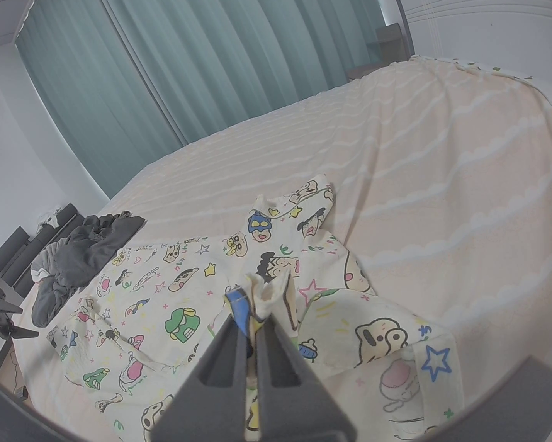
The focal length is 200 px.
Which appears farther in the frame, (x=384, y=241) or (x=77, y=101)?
(x=77, y=101)

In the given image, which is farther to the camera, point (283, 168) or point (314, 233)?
point (283, 168)

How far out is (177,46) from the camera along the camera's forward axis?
1.022 meters

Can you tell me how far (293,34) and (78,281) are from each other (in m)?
1.640

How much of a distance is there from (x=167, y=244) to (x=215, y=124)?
1401 millimetres

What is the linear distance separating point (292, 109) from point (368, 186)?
2.511 feet

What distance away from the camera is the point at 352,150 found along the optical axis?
1.214ft

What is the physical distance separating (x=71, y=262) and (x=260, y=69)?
148.8 centimetres

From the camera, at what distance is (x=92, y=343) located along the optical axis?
0.214m

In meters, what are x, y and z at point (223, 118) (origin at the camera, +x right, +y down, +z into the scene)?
(-0.405, -0.810, 1.428)

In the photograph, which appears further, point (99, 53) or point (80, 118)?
point (80, 118)

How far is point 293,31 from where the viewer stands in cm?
97.3

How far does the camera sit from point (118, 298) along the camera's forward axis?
29.7 centimetres

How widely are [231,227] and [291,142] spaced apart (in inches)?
13.48

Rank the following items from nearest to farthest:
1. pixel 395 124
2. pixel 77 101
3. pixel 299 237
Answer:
pixel 299 237 → pixel 395 124 → pixel 77 101

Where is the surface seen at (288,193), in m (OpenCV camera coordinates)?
(0.024, -0.050, 0.368)

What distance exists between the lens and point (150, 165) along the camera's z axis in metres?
1.353

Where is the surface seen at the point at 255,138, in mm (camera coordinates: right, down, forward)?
(-74, -324, 748)

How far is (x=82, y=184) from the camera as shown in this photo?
1746 mm

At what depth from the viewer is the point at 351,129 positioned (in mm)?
442

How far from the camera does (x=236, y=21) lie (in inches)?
36.56

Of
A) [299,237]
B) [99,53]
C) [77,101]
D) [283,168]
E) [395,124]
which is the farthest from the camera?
[77,101]

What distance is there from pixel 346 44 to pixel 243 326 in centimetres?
166.2
